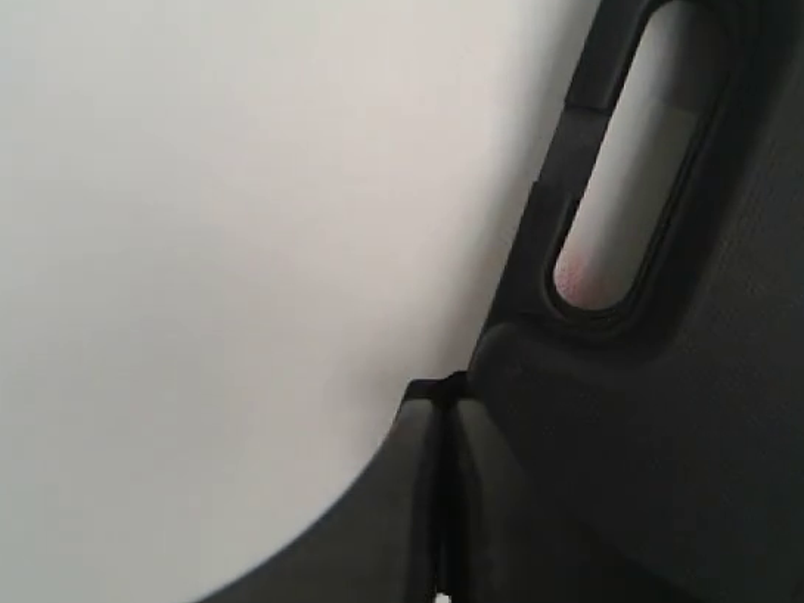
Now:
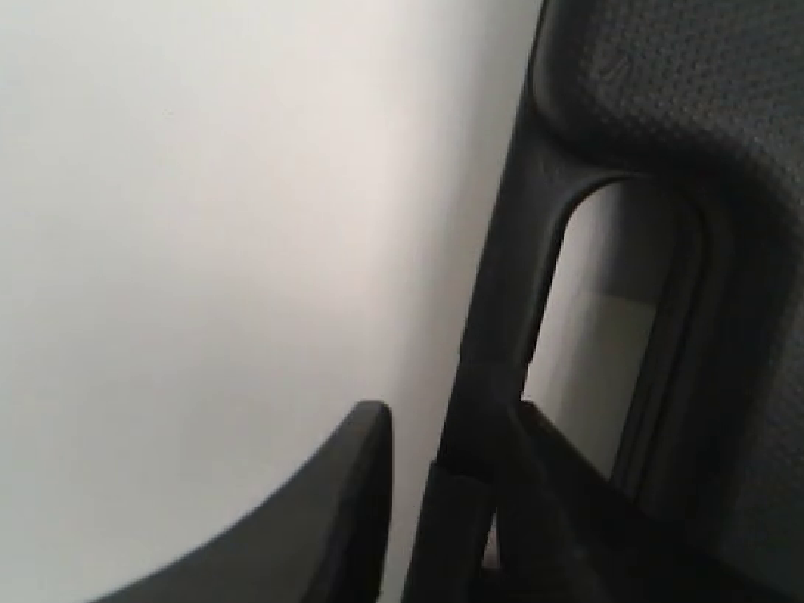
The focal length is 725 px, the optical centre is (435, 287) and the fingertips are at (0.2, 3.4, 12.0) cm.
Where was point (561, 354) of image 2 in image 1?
[626, 151]
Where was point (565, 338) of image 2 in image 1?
[631, 138]
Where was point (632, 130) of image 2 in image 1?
out of view
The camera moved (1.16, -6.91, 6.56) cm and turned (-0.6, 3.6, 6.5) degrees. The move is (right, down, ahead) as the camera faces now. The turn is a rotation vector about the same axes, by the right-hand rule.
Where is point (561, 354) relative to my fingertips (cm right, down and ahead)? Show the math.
Match in image 1: (626, 151)
Lens distortion: small
Without the rotation = (626, 151) rotated by (0.6, -3.6, -6.5) degrees = (562, 127)
Parallax in y = 127 - 354 = -227 px
Pixels from centre = 127 - 287 = -160 px
Depth = (focal length * move down - pixels from centre * move ahead) / parallax = (725 * (-6.91) - (-160) * 6.56) / (-227) = (-5009.75 - (-1049.6)) / (-227) = -3960.15 / (-227) = 17.4 cm
Right of the camera = (x - centre x) * depth / focal length = (561 - 435) * 17.4 / 725 = 3.0 cm
Down from the camera = (y - centre y) * depth / focal length = (354 - 287) * 17.4 / 725 = 1.6 cm
From the fingertips = (right, down, depth) - fingertips = (3.0, 1.6, 17.4) - (0.2, 3.4, 12.0) = (2.8, -1.8, 5.4) cm
Would the fingertips close on that exact spot? no
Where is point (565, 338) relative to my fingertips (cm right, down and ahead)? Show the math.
Match in image 1: (631, 138)
Lens distortion: small
Without the rotation = (631, 138) rotated by (0.6, -3.6, -6.5) degrees = (565, 114)
Parallax in y = 114 - 338 = -224 px
Pixels from centre = 114 - 287 = -173 px
Depth = (focal length * move down - pixels from centre * move ahead) / parallax = (725 * (-6.91) - (-173) * 6.56) / (-224) = (-5009.75 - (-1134.88)) / (-224) = -3874.87 / (-224) = 17.3 cm
Right of the camera = (x - centre x) * depth / focal length = (565 - 435) * 17.3 / 725 = 3.1 cm
Down from the camera = (y - centre y) * depth / focal length = (338 - 287) * 17.3 / 725 = 1.2 cm
From the fingertips = (right, down, depth) - fingertips = (3.1, 1.2, 17.3) - (0.2, 3.4, 12.0) = (2.9, -2.2, 5.3) cm
Would the fingertips close on that exact spot? no
